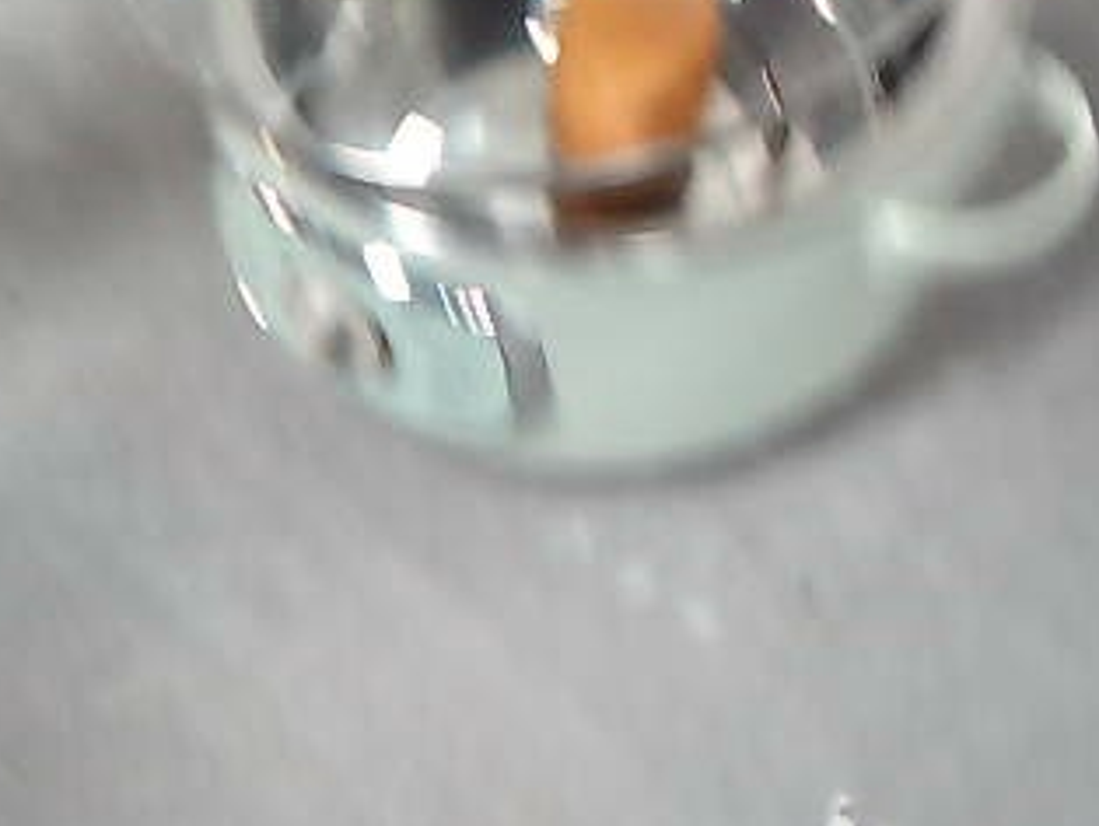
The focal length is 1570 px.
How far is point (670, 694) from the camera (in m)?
0.492
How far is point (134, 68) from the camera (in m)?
0.614
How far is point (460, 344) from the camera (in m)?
0.440
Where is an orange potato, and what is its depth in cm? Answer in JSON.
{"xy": [635, 43], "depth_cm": 47.2}
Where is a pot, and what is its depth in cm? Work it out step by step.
Pixel: (670, 320)
Edges: (204, 101), (1086, 101)
Size in pixels = 1086 - 204 = 882 px
True size ≈ 24.4 cm
Depth = focal length × true size / size in pixels = 1570 × 24.4 / 882 = 43.4 cm
